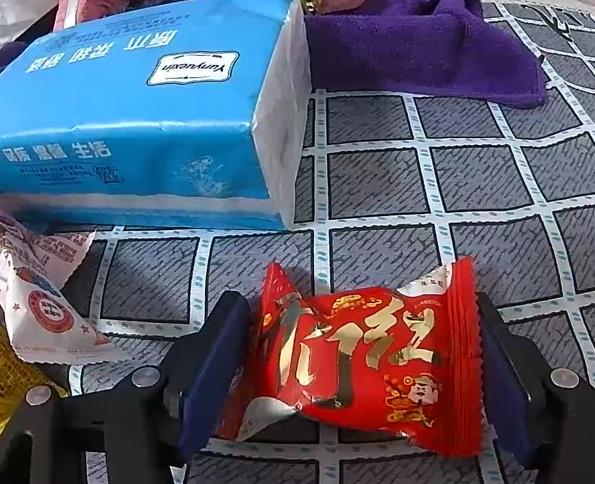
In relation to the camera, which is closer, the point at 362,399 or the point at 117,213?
the point at 362,399

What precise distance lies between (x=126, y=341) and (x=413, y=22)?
0.172 m

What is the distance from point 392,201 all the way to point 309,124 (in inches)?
2.18

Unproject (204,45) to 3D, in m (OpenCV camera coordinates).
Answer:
(-0.032, -0.062, 0.114)

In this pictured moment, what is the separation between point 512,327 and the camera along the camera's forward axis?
0.109 meters

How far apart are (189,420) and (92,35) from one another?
151 millimetres

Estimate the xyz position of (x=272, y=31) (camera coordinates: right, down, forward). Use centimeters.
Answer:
(-1.0, -6.9, 11.7)

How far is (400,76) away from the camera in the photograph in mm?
171

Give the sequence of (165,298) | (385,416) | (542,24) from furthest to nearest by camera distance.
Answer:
(542,24) > (165,298) > (385,416)

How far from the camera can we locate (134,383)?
0.250ft

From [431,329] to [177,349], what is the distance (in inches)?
2.49

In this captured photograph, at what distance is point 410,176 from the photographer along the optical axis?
14.8 cm

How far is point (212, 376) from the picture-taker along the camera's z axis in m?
0.086

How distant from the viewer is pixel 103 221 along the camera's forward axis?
0.149 meters

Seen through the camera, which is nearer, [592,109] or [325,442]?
[325,442]

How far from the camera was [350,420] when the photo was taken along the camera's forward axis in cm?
9.0

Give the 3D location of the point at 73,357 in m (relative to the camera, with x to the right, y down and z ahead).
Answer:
(-0.060, 0.031, 0.089)

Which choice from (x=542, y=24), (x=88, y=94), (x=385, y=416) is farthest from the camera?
(x=542, y=24)

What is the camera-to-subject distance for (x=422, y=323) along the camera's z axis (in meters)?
0.096

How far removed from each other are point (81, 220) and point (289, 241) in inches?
3.57

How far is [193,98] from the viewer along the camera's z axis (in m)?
0.102

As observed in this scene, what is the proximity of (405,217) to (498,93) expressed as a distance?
9.0 cm

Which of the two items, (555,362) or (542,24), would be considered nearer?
(555,362)
